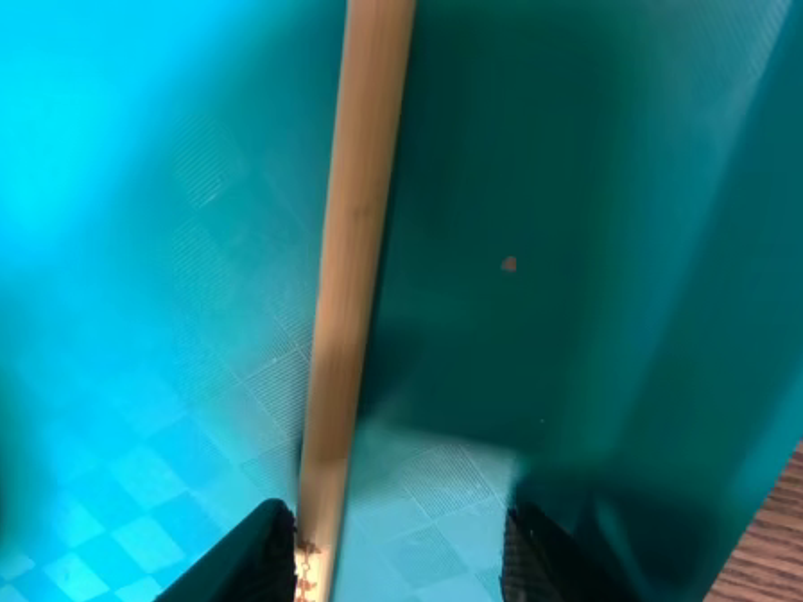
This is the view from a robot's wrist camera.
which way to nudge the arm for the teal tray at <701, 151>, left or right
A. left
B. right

B

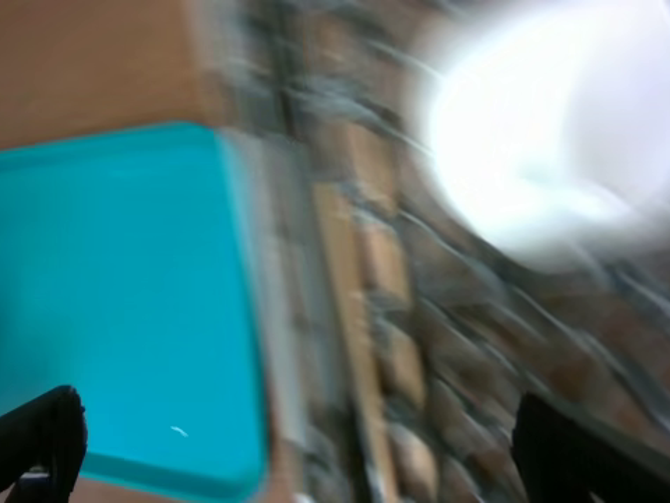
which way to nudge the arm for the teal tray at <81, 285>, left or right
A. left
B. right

A

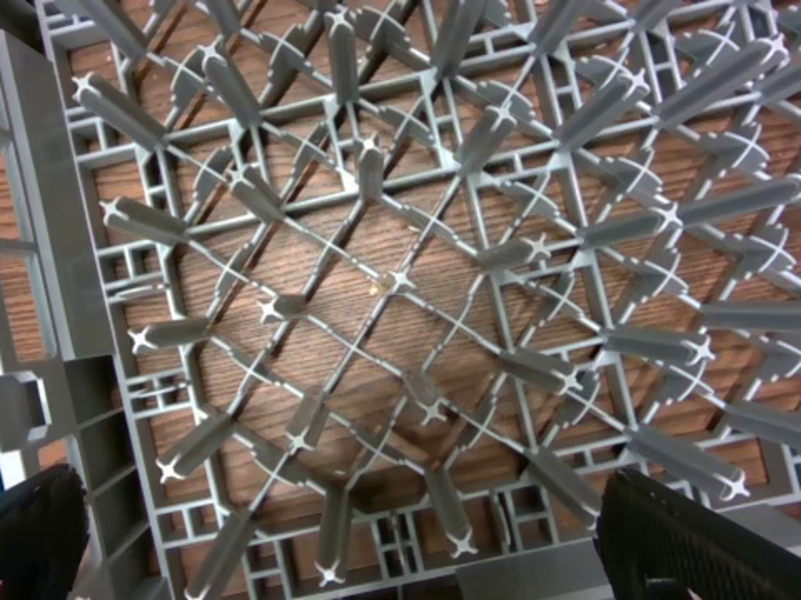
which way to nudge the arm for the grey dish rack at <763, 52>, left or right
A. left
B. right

B

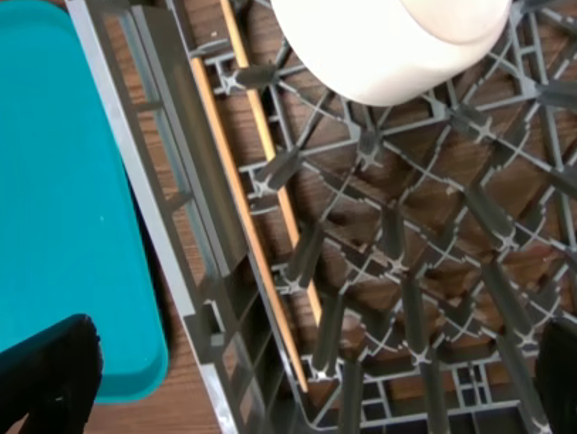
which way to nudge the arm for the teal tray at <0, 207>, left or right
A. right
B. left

B

